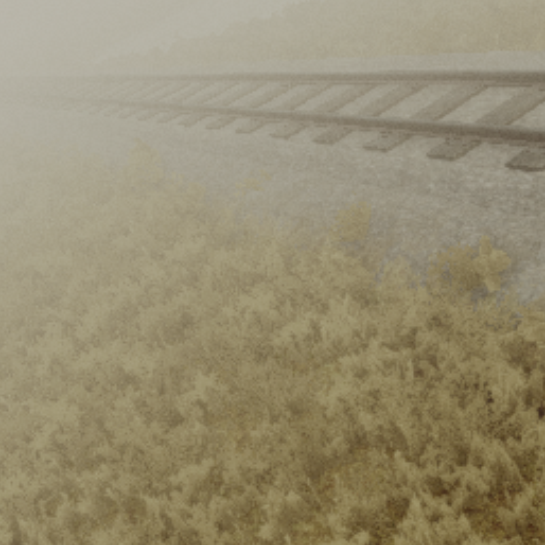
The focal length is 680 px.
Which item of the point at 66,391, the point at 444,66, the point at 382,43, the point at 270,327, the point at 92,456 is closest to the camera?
the point at 92,456

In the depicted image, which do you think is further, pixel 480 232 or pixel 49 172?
pixel 49 172

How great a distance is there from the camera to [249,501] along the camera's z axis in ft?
18.0

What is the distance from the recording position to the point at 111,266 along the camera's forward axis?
993cm

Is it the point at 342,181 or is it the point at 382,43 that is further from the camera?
the point at 382,43

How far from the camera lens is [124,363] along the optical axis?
7591 millimetres

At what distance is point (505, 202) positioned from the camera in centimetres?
713

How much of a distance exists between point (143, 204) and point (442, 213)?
581cm

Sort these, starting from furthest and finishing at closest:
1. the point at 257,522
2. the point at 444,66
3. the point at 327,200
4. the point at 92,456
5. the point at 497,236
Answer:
the point at 444,66, the point at 327,200, the point at 497,236, the point at 92,456, the point at 257,522

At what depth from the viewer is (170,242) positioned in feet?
30.6

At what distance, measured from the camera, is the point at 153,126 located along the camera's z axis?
607 inches

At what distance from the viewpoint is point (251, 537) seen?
17.2ft

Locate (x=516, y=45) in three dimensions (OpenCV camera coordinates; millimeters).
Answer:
(4173, -3843, 11923)

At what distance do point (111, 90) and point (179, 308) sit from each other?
49.7 ft

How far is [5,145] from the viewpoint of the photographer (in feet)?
68.5

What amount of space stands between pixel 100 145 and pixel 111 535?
12309 millimetres

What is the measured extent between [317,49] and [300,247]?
29.9 feet

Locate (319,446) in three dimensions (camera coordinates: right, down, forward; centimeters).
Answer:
(37, 141, 538)

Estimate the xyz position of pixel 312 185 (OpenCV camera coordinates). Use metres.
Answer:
(0.56, -1.18, 9.54)

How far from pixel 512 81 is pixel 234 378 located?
19.3 ft

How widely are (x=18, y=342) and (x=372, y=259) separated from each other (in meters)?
4.95

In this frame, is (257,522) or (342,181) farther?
(342,181)
